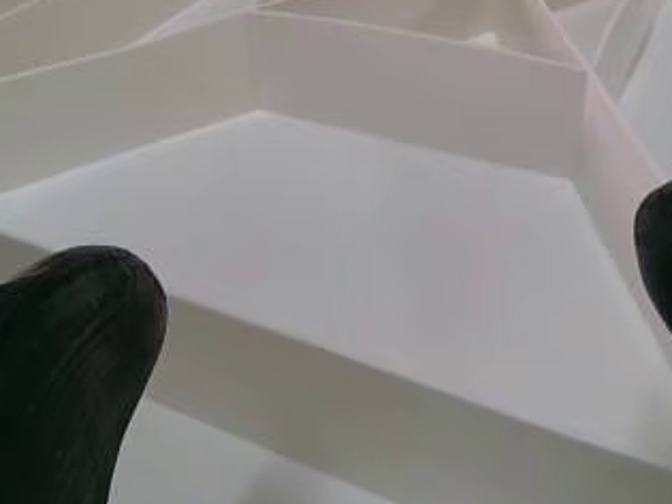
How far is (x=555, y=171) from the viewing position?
0.220m

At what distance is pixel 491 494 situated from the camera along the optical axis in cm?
13.6

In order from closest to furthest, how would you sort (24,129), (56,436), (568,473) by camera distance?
1. (56,436)
2. (568,473)
3. (24,129)

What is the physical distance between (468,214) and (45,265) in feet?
0.451

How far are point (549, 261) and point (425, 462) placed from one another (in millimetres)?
70

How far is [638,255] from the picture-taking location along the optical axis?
0.105 metres

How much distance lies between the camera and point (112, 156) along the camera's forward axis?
0.779 ft

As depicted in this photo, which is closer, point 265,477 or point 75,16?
point 265,477

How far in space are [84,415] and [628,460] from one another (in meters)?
0.074

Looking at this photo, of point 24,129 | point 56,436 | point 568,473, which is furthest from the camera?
point 24,129

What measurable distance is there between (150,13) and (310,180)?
12.0 cm

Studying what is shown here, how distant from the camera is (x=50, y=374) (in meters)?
0.074

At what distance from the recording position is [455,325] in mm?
177

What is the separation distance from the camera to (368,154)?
0.768 feet

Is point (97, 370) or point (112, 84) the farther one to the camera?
point (112, 84)

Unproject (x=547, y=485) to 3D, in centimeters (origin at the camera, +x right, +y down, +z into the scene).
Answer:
(3.1, 3.4, 12.9)

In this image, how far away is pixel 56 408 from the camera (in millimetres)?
74

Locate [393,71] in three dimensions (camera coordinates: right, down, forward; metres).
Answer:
(0.015, -0.049, 0.229)

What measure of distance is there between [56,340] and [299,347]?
6.3 cm

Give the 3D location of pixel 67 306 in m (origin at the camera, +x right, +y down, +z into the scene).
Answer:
(-0.025, 0.005, 0.081)

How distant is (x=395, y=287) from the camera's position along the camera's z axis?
0.615 ft

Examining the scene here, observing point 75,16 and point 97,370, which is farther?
point 75,16
